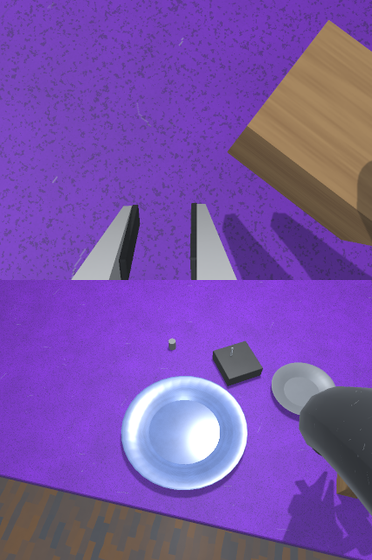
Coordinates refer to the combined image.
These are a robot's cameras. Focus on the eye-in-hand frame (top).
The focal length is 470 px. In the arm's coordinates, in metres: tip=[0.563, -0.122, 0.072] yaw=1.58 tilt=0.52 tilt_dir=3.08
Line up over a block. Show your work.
Block: at (358, 145)
Where the gripper would land: (171, 211)
Error right in the picture ≈ 0.051 m
Error up in the picture ≈ 0.017 m
Picture right, in the arm's axes = (cos(yaw), sin(yaw)) = (cos(1.58), sin(1.58)) = (-0.009, 1.000)
Picture up, in the arm's axes = (-sin(yaw), cos(yaw)) = (-1.000, -0.009)
Move = error right * picture right + error up * picture up = 0.051 * (-0.009, 1.000) + 0.017 * (-1.000, -0.009) = (-0.017, 0.051) m
New position = tip + move = (0.563, -0.122) + (-0.017, 0.051) = (0.546, -0.071) m
Length of the move = sqrt((-0.017)^2 + 0.051^2) = 0.054 m
Lined up before moving (within 0.02 m)? 0.054 >= 0.02, so no
